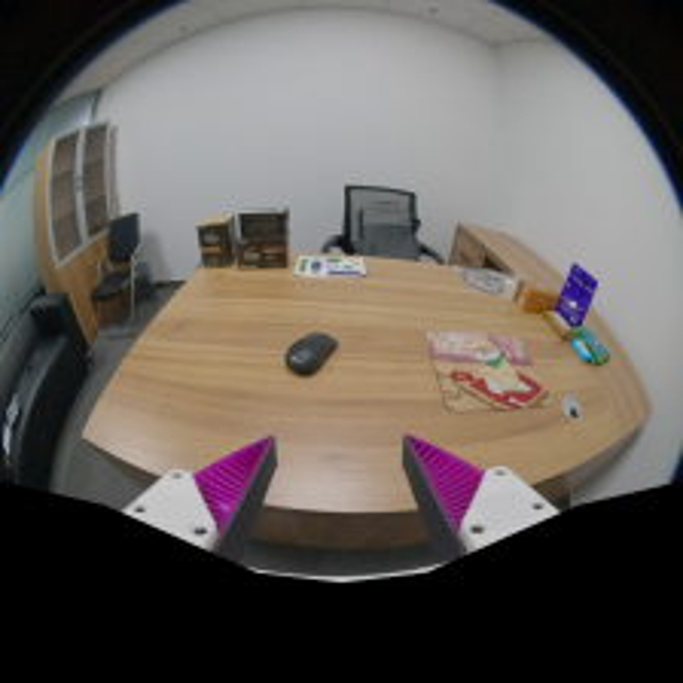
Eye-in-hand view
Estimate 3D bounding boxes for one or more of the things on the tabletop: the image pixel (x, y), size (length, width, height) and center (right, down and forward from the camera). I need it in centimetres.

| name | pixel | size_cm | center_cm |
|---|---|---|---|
| black computer mouse | [306, 355] | [9.5, 5.6, 2.9] | [-5.3, 2.0, 45.8] |

